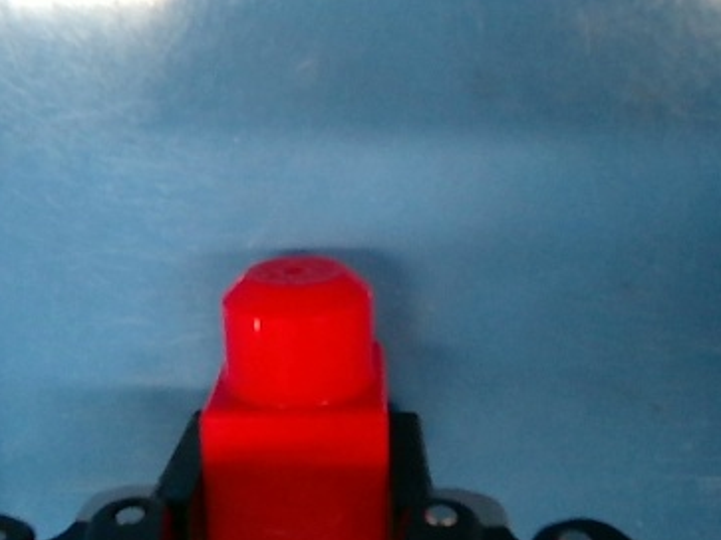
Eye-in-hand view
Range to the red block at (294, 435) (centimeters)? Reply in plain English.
The camera is separated from the red block at (294, 435) by 13.0 cm.

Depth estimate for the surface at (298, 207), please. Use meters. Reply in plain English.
Seen from the camera, the surface at (298, 207) lies at a depth of 0.150 m.

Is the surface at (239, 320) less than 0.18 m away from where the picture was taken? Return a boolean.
true

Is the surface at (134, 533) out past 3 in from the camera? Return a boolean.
true

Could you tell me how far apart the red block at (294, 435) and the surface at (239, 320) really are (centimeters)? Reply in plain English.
The actual distance between the red block at (294, 435) and the surface at (239, 320) is close to 2.1 cm.

